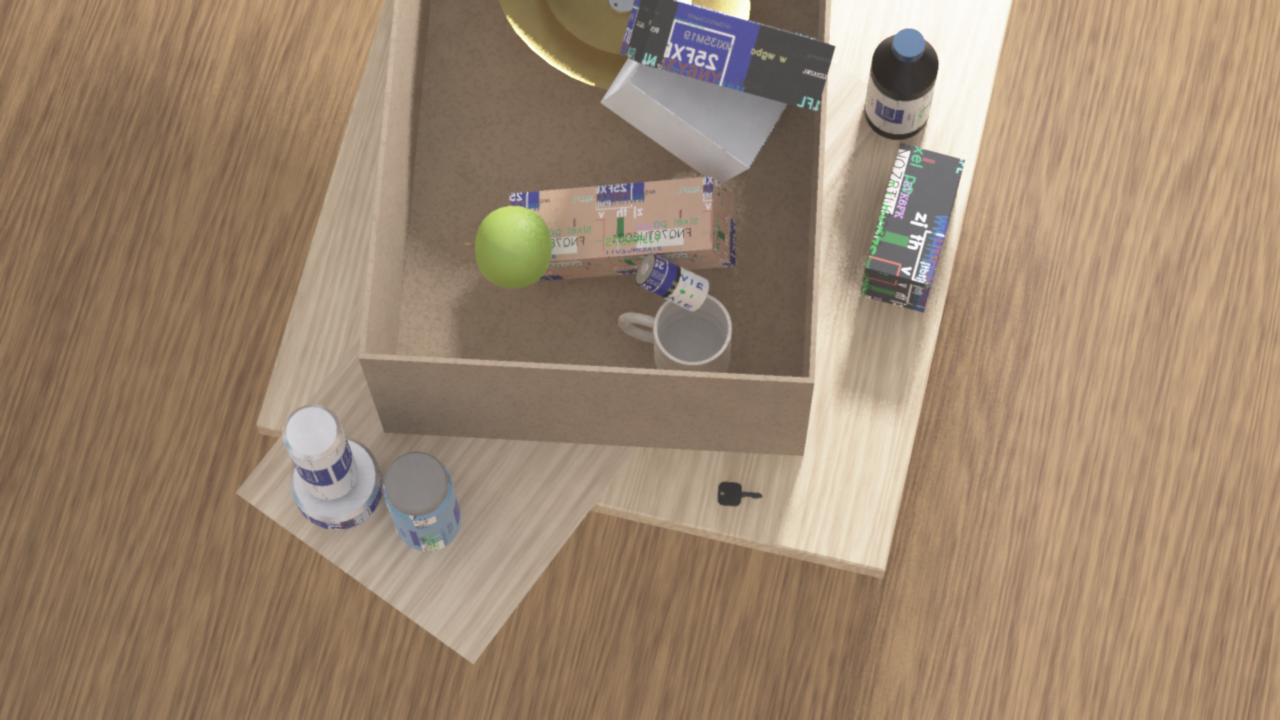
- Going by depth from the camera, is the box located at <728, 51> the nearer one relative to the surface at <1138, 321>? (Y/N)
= Y
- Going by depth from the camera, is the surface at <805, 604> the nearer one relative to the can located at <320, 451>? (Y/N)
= N
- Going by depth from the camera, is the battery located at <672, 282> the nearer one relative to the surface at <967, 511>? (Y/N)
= Y
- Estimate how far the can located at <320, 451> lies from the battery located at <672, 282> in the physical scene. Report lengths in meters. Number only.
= 0.4
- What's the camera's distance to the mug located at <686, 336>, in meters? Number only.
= 2.6
